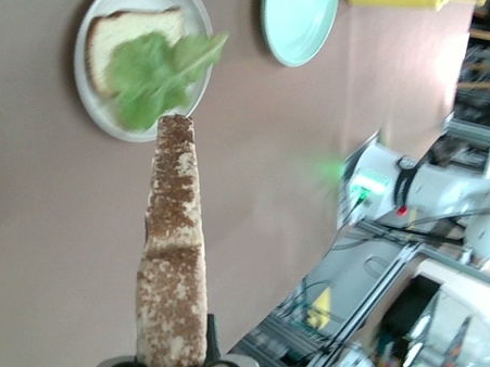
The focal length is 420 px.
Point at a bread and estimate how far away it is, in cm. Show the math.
Position in the image: (171, 278)
Edge pixels: (138, 275), (204, 275)
Size in the image = 204 - 138 = 66 px
Actual size ≈ 2.0 cm
Depth = focal length · actual size / size in the image = 420 · 2.0 / 66 = 12.7 cm
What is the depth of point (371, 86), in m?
1.012
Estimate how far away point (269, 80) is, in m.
0.728
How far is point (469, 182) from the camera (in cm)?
94.4
